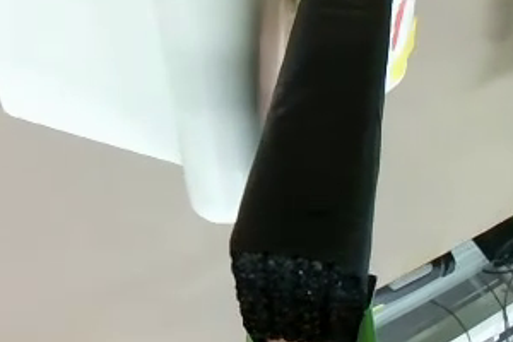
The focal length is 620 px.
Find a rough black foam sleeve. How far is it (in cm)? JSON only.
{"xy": [300, 241], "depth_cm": 8.4}
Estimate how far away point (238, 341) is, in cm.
47.5
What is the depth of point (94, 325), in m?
0.368
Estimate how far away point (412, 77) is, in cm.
34.8
